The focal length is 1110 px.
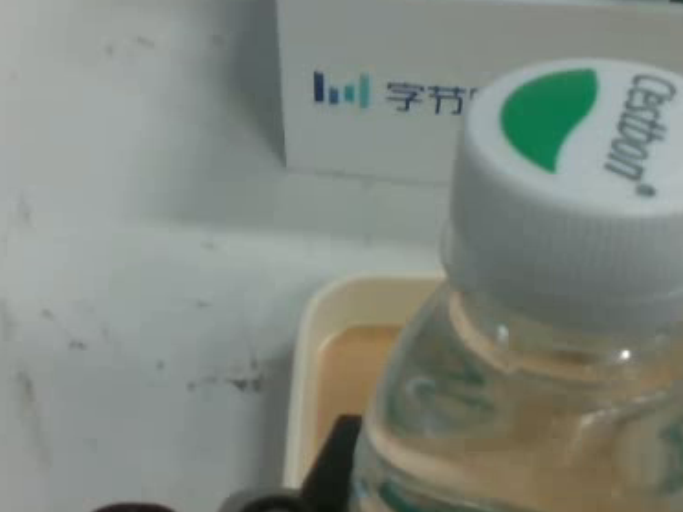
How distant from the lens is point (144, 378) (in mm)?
331

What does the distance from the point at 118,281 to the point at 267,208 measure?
56 mm

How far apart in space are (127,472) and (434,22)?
0.156 m

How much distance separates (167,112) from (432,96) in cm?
10.5

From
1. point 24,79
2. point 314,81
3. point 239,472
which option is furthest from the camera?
point 24,79

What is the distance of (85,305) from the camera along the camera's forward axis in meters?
0.347

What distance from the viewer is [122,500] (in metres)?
0.307

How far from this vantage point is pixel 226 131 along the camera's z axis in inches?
15.50

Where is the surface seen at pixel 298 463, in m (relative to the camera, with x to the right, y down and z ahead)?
(-0.012, 0.056, 0.299)

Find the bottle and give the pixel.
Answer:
(566,428)

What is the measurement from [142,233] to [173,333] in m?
0.042

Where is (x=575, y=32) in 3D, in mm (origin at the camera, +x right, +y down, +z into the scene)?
(67, -64, 319)

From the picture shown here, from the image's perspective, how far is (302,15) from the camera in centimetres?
32.8

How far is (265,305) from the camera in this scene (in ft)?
1.140

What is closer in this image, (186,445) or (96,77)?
(186,445)

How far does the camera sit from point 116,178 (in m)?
0.380

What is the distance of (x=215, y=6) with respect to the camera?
43.5 centimetres

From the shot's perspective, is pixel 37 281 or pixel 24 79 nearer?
pixel 37 281
